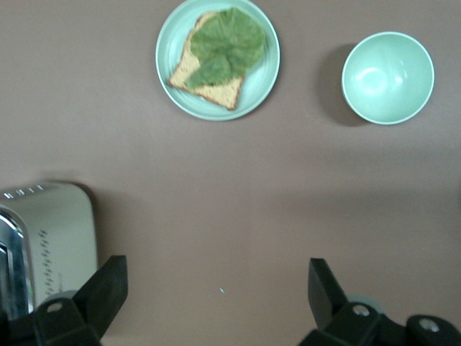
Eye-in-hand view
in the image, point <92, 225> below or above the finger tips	above
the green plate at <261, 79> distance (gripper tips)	395 millimetres
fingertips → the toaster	341 millimetres
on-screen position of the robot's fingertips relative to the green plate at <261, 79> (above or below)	below
